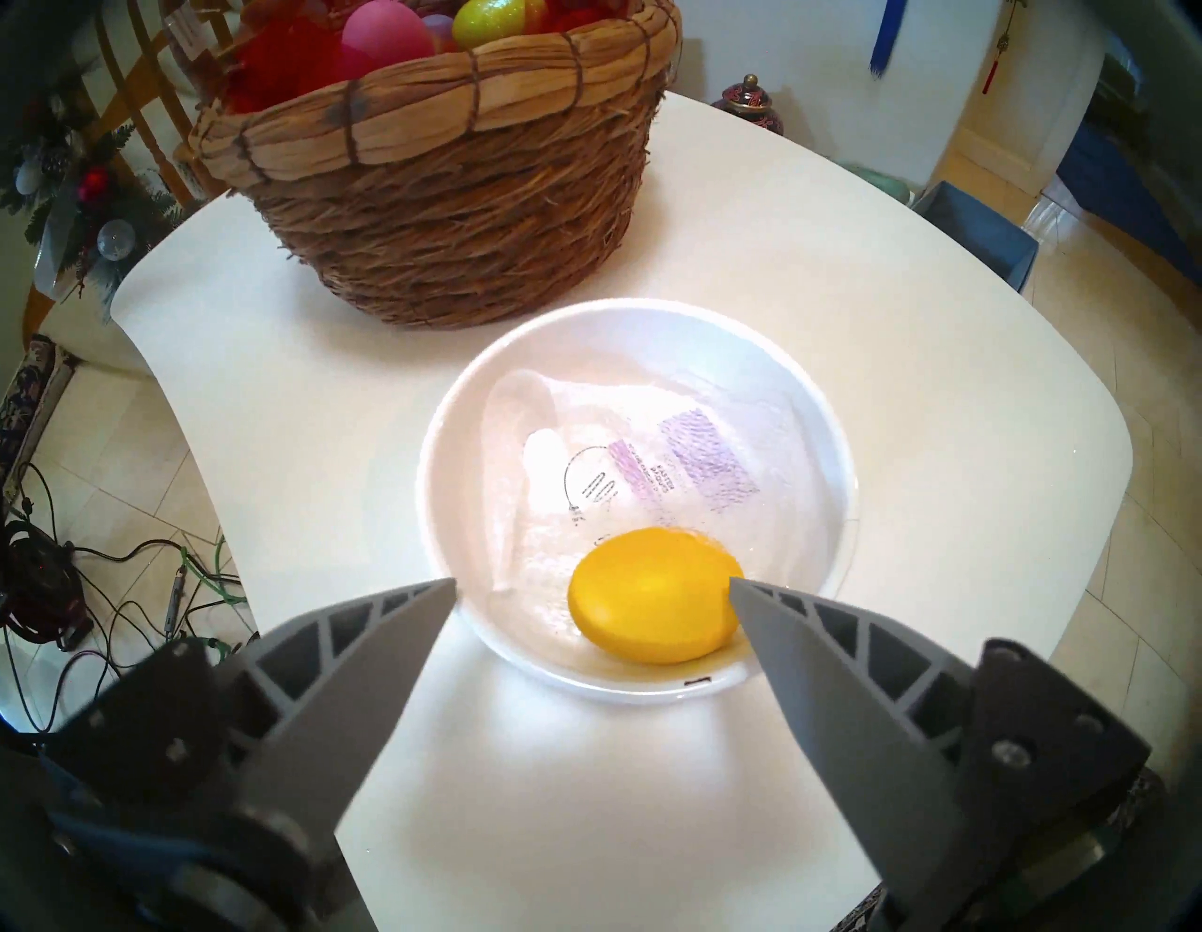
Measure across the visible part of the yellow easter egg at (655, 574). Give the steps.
Actual span: about 3.8 cm
Edges: (648, 662), (660, 527)
Apparent span = sqrt((660 - 648)^2 + (662 - 527)^2) = 136 px
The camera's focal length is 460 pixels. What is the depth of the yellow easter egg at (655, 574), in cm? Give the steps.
Depth = focal length * actual span / apparent span = 460 * 3.8 / 136 = 12.9 cm
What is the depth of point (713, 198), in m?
0.29
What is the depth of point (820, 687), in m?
0.07
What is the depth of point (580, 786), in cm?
14.5
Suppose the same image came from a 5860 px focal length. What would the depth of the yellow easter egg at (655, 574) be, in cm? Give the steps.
Depth = focal length * actual span / apparent span = 5860 * 3.8 / 136 = 163.7 cm
